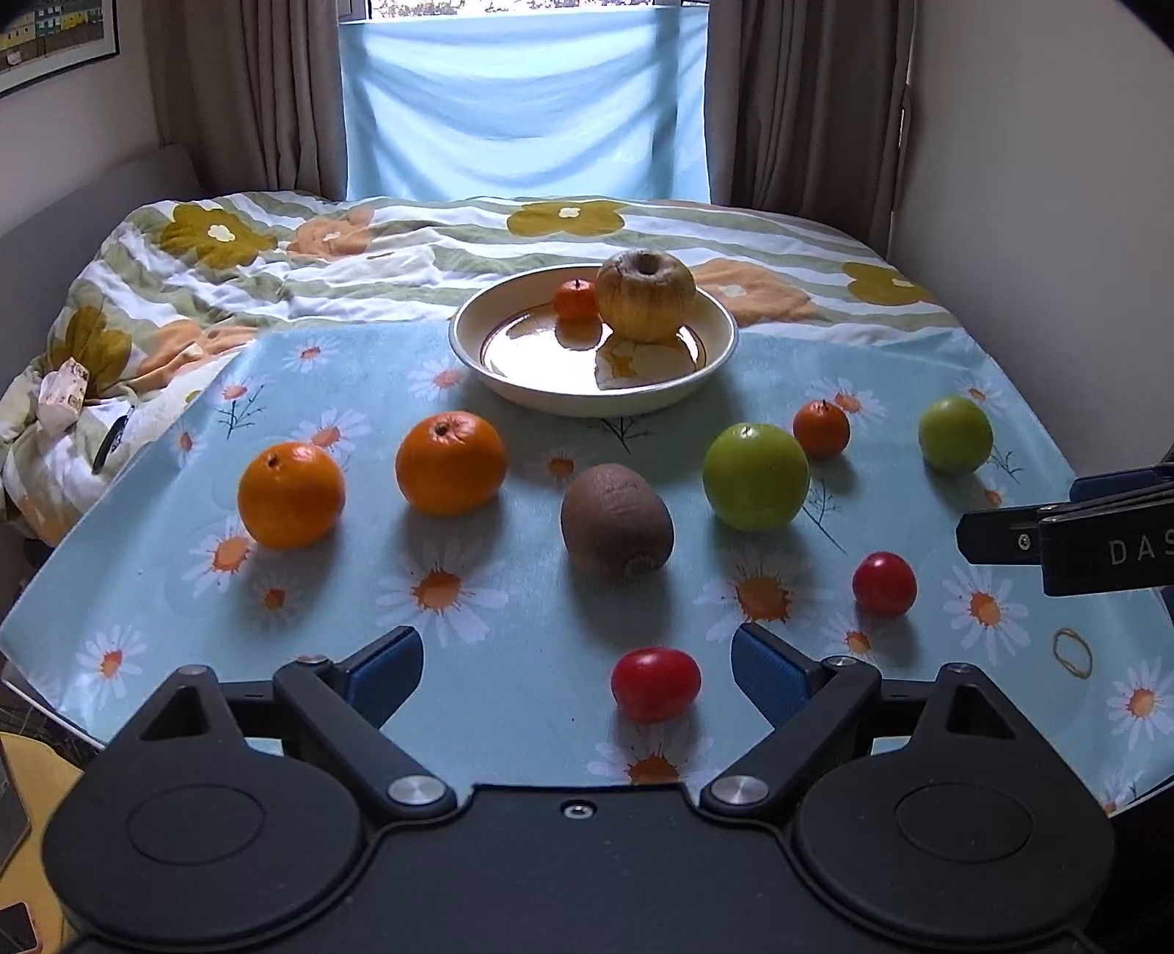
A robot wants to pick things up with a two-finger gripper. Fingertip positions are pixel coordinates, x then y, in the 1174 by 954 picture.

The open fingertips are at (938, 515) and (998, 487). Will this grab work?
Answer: No

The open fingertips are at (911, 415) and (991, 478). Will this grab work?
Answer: Yes

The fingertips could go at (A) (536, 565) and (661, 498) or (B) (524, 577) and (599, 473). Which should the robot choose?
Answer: A

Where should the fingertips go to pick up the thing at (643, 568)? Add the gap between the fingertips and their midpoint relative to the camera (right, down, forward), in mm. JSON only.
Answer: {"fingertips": [[544, 582], [668, 499]], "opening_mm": 80, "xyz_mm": [15, 14, 262]}

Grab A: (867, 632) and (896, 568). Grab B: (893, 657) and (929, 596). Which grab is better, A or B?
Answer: A

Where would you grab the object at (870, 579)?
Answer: [[829, 602], [925, 591]]

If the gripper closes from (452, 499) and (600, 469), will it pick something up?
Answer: No

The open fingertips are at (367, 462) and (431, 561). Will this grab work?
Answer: No

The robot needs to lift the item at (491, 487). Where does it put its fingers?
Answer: [[382, 497], [528, 473]]

